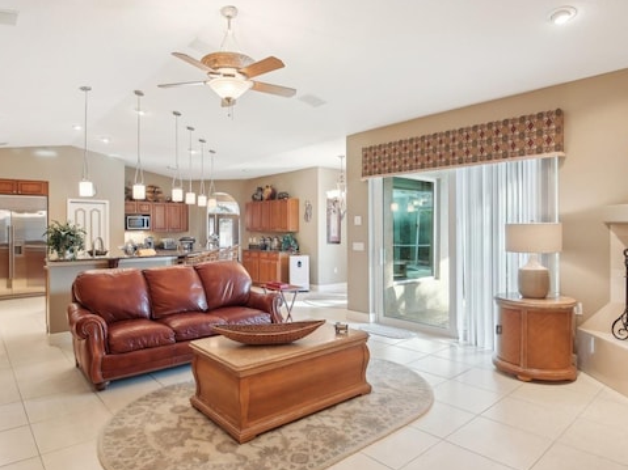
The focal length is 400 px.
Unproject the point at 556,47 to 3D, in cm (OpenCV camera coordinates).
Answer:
(198, -153, 335)

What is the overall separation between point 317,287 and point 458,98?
5.59 meters

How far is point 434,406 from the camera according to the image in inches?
122

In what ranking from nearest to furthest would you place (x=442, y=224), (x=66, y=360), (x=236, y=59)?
(x=236, y=59) < (x=66, y=360) < (x=442, y=224)

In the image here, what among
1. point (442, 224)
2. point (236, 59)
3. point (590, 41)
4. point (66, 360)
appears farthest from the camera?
point (442, 224)

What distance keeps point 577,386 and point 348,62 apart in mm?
3527

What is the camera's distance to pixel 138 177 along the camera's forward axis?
10.7 m

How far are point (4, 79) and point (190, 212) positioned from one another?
743cm

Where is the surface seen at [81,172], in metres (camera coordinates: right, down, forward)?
(-4.96, -1.34, 8.40)

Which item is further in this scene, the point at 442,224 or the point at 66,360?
the point at 442,224

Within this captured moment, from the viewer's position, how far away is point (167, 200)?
10874 millimetres

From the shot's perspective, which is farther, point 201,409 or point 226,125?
point 226,125

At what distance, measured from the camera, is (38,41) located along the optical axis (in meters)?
3.35

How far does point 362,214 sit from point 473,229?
5.69 ft

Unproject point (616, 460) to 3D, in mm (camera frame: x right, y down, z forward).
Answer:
(1784, 1332, 2386)

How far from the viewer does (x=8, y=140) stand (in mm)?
6936

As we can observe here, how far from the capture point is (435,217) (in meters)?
5.51

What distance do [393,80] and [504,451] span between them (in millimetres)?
3358

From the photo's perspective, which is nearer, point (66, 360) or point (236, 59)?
point (236, 59)

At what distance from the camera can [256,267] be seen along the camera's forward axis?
9863 millimetres

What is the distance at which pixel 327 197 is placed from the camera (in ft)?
30.5

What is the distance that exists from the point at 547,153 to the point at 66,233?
5633mm

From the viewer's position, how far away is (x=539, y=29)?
10.1 feet
